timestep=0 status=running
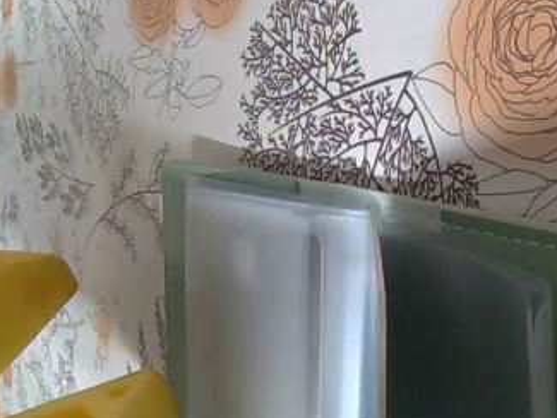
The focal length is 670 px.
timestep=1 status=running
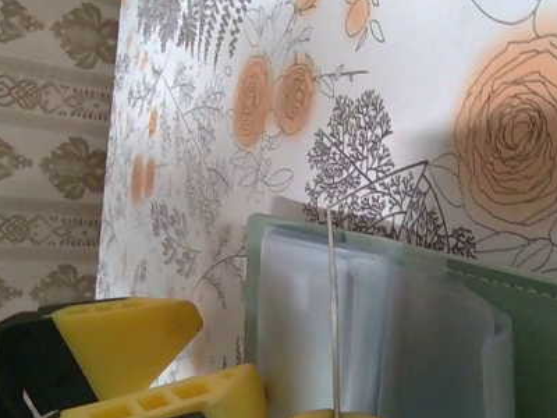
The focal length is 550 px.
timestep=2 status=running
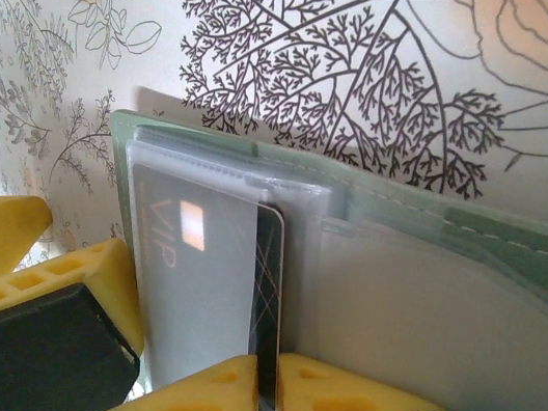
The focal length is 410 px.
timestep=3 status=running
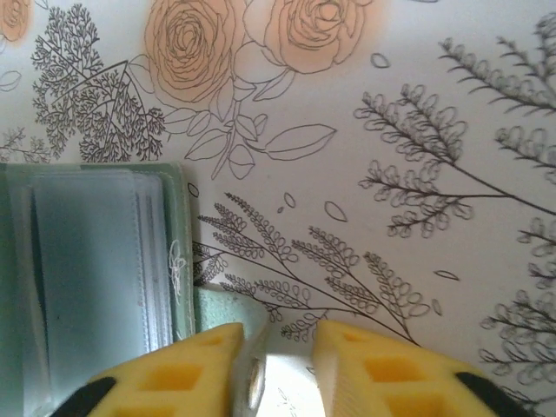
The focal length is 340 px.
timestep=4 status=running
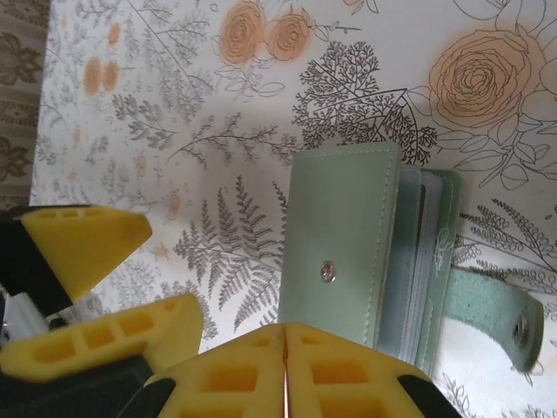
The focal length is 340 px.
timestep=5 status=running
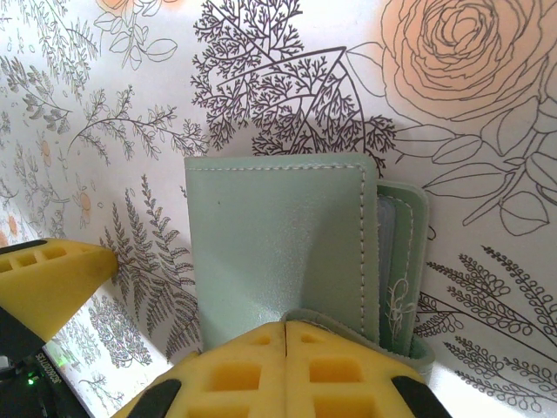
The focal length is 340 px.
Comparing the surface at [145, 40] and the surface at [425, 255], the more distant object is the surface at [145, 40].
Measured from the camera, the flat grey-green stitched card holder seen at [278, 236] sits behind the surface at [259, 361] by 2.1 cm.
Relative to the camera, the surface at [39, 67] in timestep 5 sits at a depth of 20.8 cm.
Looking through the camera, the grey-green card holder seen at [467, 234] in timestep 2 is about 6.4 cm away.
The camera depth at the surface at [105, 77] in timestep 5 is 16.5 cm.
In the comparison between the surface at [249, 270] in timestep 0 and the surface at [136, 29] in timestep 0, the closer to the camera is the surface at [249, 270] in timestep 0.
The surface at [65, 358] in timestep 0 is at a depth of 31.0 cm.
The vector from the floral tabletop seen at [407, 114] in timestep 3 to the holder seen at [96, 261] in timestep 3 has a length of 9.8 cm.
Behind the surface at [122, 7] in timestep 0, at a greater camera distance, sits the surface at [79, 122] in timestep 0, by 4.0 cm.
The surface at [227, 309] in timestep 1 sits 24.5 cm from the camera.
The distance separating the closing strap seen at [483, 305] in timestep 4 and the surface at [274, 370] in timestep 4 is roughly 10.7 cm.
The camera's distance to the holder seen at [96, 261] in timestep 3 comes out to 10.5 cm.
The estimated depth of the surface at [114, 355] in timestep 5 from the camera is 22.7 cm.
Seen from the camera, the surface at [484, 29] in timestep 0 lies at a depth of 11.0 cm.
